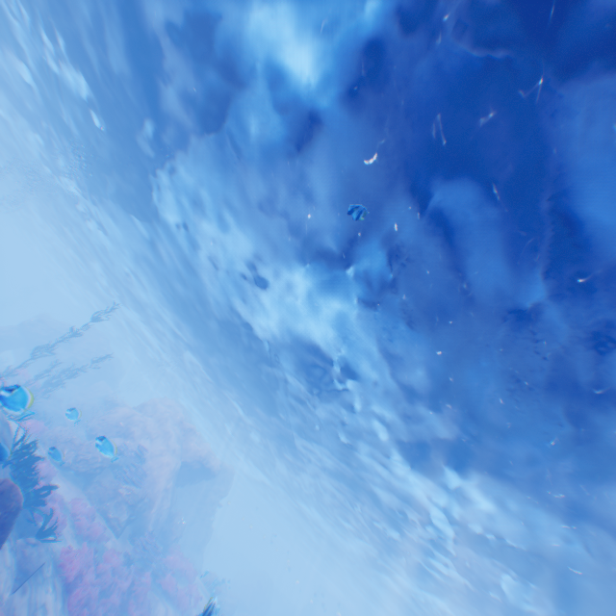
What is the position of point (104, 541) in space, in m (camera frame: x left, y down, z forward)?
(10.04, 11.52, 15.20)

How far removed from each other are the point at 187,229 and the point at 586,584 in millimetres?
22569

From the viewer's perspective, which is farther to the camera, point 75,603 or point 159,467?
point 159,467

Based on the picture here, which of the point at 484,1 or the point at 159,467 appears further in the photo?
the point at 159,467

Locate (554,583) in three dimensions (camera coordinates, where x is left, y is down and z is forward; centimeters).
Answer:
(-1049, 1172, 1309)

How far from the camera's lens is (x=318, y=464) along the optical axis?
23.8 meters

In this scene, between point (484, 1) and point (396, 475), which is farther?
point (396, 475)

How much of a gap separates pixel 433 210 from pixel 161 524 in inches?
963

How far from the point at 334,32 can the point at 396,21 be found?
1.41m

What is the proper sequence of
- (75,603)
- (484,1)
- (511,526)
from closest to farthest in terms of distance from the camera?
(484,1), (75,603), (511,526)

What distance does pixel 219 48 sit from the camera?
855 centimetres

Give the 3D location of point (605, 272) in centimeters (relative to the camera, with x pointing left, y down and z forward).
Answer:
(-583, -69, 603)

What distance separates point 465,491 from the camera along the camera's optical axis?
526 inches

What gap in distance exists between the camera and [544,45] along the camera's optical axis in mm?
4887

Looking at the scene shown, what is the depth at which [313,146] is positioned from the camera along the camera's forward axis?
8.47m

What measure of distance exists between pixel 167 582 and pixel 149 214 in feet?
68.5

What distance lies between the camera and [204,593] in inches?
906

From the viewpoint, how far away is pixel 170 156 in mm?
12906

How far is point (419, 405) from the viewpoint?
1199 cm

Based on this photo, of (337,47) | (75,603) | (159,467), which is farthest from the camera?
(159,467)

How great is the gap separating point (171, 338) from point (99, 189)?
14630 millimetres

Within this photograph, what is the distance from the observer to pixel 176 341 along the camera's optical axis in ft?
96.5

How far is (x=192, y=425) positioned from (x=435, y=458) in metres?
22.5
